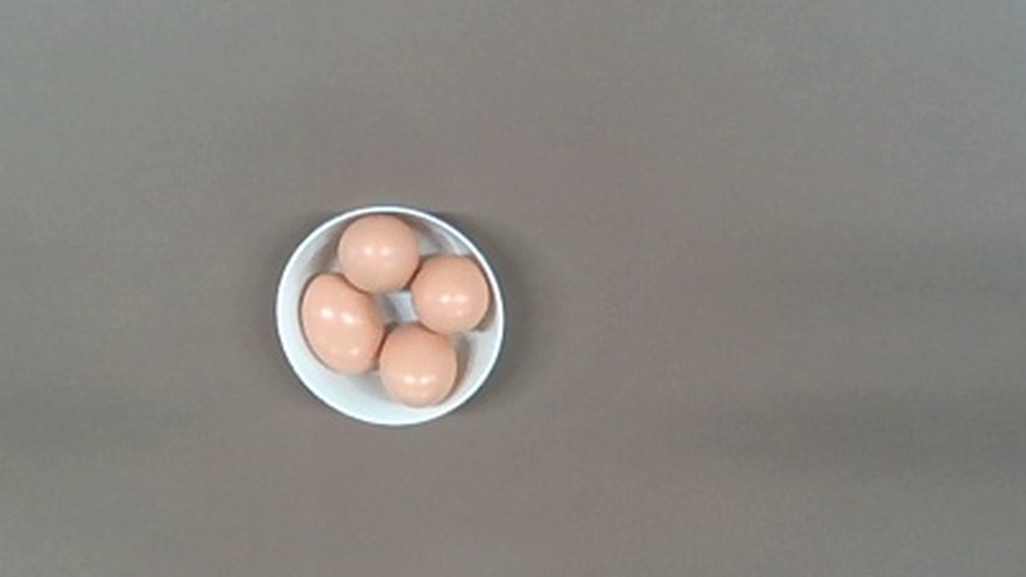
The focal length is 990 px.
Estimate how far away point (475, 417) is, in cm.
58.4
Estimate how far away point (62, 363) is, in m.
0.587
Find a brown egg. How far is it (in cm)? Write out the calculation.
Position in the image: (417, 356)
Edges: (418, 325), (418, 407)
Apparent size = 407 − 325 = 82 px
Real size ≈ 4.3 cm
Distance from the camera = focal length × real size ÷ apparent size = 990 × 4.3 ÷ 82 = 51.9 cm
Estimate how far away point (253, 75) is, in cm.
53.0
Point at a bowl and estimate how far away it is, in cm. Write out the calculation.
Position in the image: (361, 399)
Edges: (276, 316), (504, 316)
Apparent size = 504 − 276 = 228 px
Real size ≈ 12.2 cm
Distance from the camera = focal length × real size ÷ apparent size = 990 × 12.2 ÷ 228 = 53.0 cm
